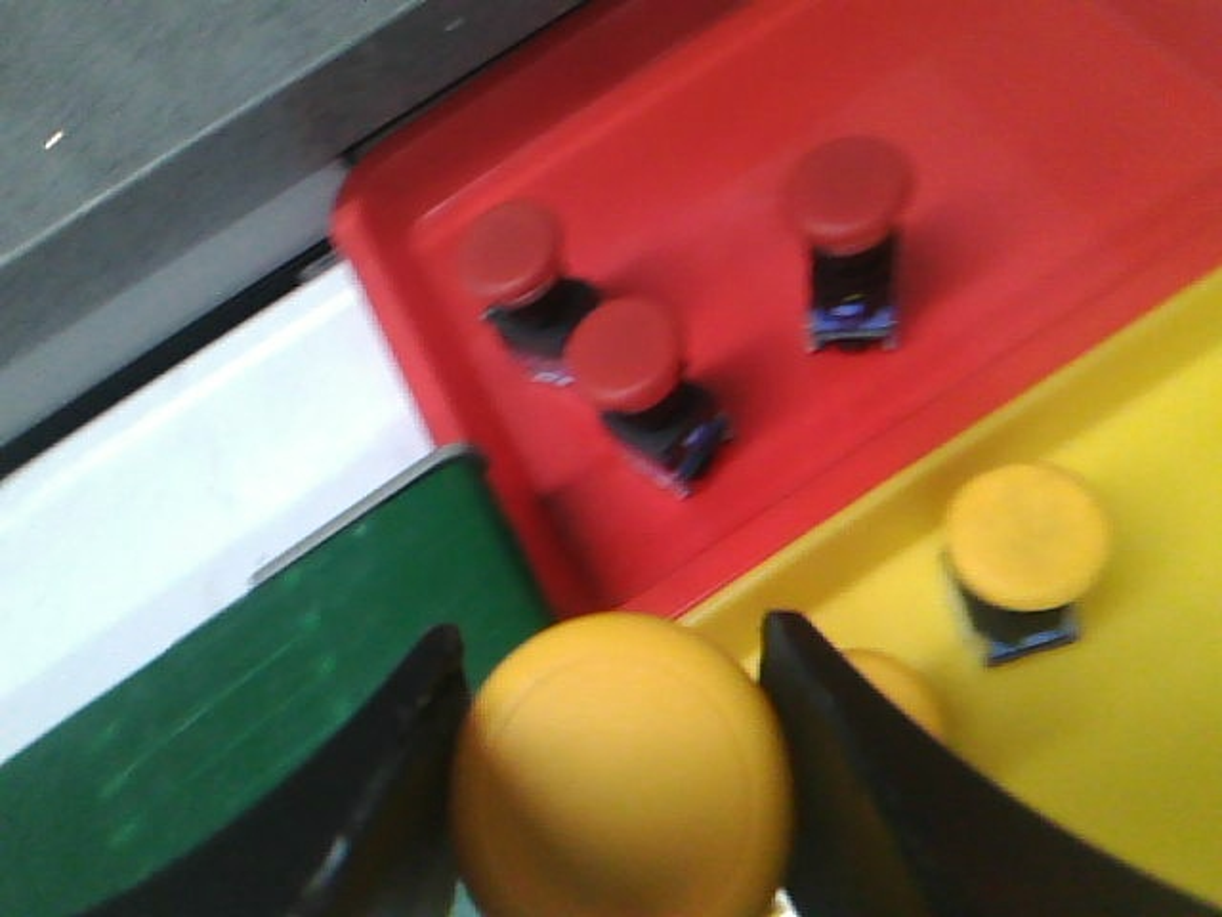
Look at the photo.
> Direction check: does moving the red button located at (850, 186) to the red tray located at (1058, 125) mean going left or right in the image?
right
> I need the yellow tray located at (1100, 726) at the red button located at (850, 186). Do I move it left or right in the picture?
left
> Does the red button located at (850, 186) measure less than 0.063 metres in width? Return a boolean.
true
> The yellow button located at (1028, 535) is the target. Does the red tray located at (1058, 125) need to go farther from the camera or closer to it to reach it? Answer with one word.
closer
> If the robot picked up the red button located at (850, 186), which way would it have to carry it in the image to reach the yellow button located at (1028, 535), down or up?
down
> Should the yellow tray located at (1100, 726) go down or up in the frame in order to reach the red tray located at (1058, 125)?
up
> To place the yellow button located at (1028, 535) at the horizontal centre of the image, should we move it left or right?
left
